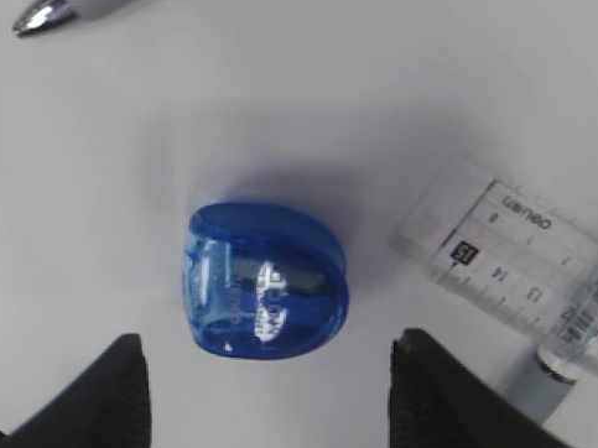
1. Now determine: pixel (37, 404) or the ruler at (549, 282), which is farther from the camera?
Pixel (37, 404) is further away.
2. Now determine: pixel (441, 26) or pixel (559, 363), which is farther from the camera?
Pixel (559, 363) is further away.
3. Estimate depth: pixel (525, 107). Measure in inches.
Maybe 5.4 in.
